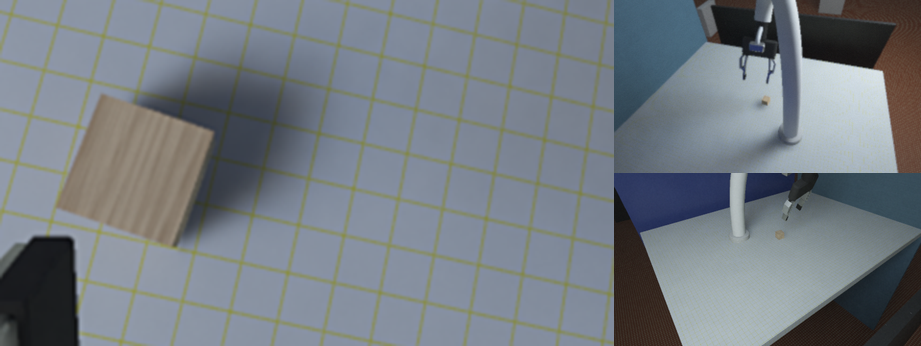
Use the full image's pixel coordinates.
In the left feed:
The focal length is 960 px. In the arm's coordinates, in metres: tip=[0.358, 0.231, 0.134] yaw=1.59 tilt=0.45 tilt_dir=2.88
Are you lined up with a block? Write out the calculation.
Block: at (137, 170)
Where the gripper would land: (300, 284)
Offset right in the picture ≈ -0.041 m
Offset up in the picture ≈ 0.026 m
Picture right, in the arm's axes = (cos(yaw), sin(yaw)) = (cos(1.59), sin(1.59)) = (-0.019, 1.000)
Picture up, in the arm's axes = (-sin(yaw), cos(yaw)) = (-1.000, -0.019)
Move = offset right * picture right + offset up * picture up = -0.041 * (-0.019, 1.000) + 0.026 * (-1.000, -0.019) = (-0.025, -0.041) m
New position = tip + move = (0.358, 0.231) + (-0.025, -0.041) = (0.333, 0.190) m
Length of the move = sqrt((-0.025)^2 + (-0.041)^2) = 0.048 m
Lined up (within 0.02 m)? 0.048 >= 0.02, so no
